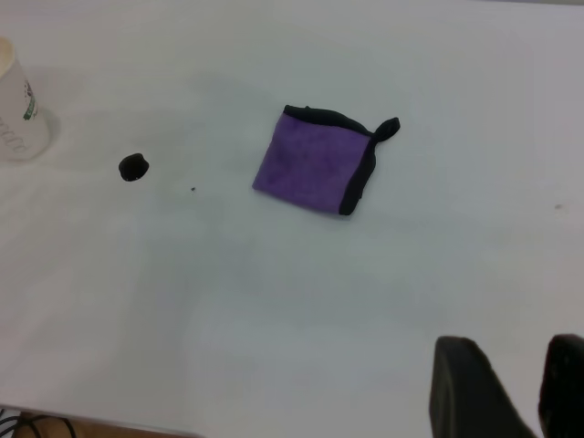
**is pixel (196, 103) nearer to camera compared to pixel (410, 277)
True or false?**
false

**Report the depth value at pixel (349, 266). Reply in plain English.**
The photo places pixel (349, 266) at a depth of 0.531m.

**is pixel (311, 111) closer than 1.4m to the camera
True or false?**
true

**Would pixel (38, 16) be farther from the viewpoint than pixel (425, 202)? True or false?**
true

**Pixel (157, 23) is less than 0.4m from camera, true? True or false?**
false

